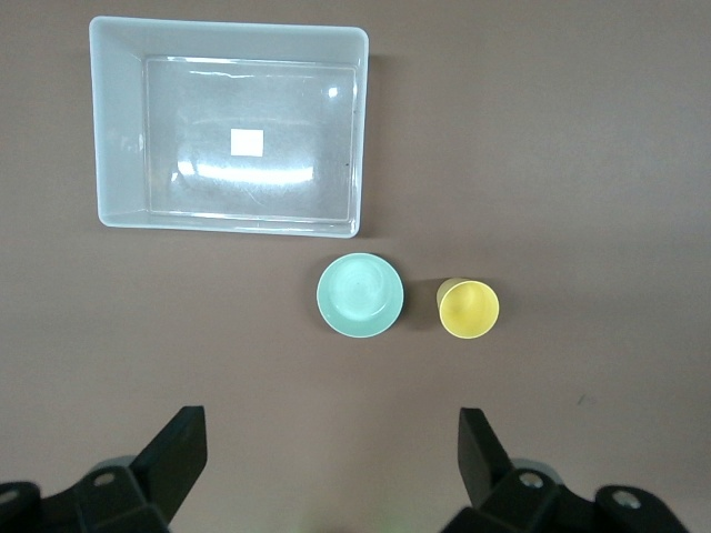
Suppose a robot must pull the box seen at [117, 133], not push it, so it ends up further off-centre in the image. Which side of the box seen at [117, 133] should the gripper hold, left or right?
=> Left
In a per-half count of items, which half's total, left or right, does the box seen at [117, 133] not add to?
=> Right
